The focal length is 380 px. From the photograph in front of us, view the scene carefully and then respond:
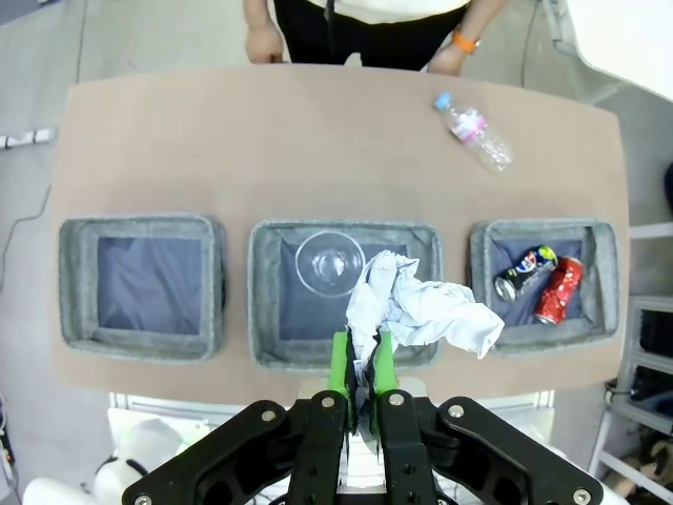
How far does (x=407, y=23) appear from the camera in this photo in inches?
23.53

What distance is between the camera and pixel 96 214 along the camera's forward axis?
594 mm

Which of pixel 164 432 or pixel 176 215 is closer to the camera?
pixel 176 215

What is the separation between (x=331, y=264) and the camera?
618 millimetres

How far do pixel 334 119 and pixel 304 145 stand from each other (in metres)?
0.07

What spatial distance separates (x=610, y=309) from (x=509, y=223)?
0.892 feet

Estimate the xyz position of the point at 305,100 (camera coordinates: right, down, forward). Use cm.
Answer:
(-6.1, -27.2, 62.3)

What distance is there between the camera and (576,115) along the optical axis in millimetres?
662

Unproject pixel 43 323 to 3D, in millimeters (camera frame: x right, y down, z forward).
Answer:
(-1405, 313, 1400)

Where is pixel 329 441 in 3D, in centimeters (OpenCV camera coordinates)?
(-0.3, 4.7, 9.0)

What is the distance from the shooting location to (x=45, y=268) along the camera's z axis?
140.5 cm

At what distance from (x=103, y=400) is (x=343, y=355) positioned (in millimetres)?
1785

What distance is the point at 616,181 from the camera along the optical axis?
2.189 feet

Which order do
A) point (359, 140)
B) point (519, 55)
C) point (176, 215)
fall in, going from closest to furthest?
1. point (176, 215)
2. point (359, 140)
3. point (519, 55)

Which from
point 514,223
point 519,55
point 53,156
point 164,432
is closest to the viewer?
point 514,223

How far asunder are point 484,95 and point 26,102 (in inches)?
83.38

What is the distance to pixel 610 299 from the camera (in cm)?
57.9

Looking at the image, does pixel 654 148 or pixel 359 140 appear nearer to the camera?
pixel 359 140

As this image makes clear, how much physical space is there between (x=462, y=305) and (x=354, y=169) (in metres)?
0.51

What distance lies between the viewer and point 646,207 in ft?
5.23

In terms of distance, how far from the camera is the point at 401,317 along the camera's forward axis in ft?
0.48

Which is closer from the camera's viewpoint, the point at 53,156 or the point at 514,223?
the point at 514,223

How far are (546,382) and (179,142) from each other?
81.9cm
